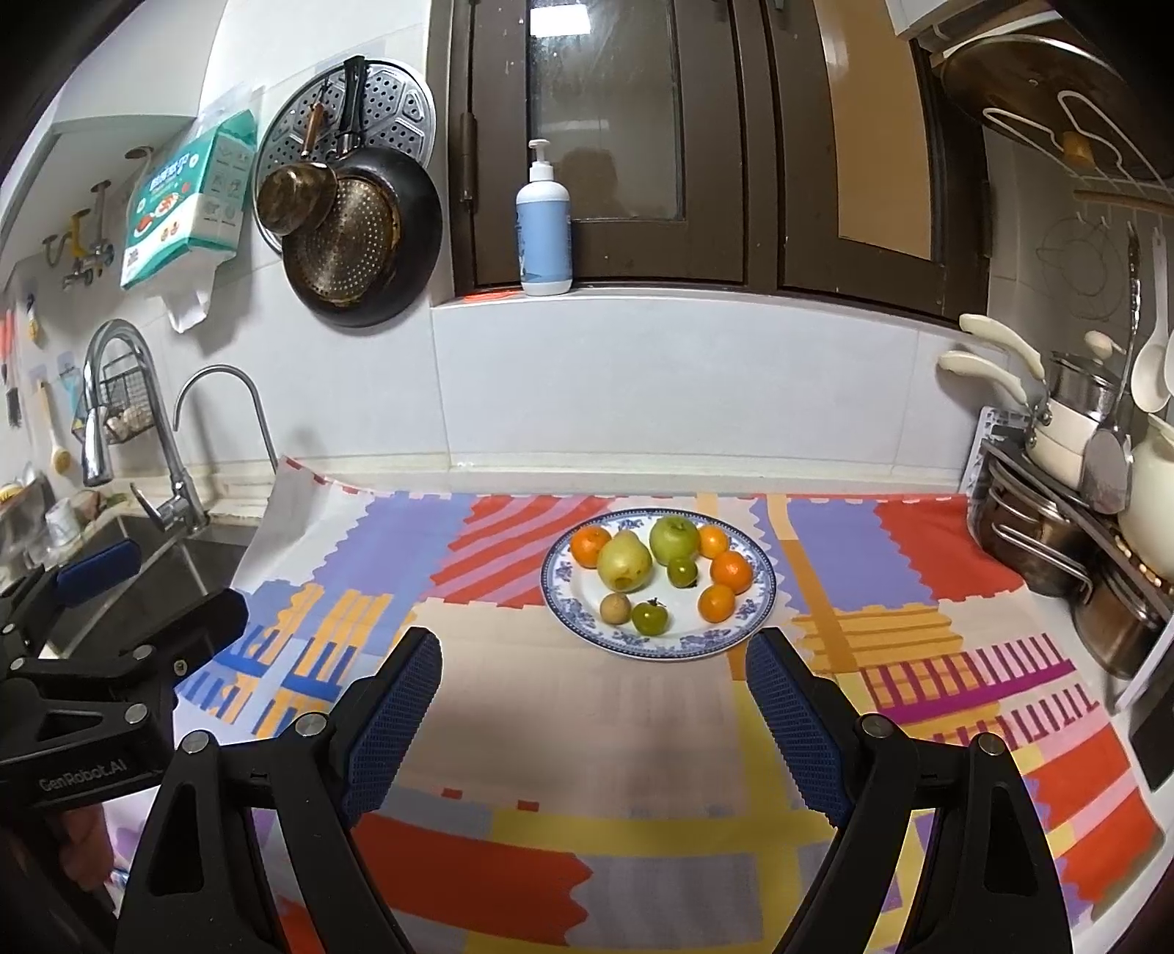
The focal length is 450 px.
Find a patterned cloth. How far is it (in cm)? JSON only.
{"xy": [577, 796], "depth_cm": 23.7}
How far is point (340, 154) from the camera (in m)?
0.336
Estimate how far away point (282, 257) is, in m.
0.426
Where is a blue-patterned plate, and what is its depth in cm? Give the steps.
Position in the image: (572, 591)
Opposite edges: (541, 584), (775, 584)
Apparent size = 775 - 541 = 234 px
Actual size ~ 21.7 cm
Distance = focal length * actual size / apparent size = 450 * 21.7 / 234 = 41.7 cm
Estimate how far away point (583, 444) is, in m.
0.538
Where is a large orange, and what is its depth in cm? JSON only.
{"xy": [727, 568], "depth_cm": 38.6}
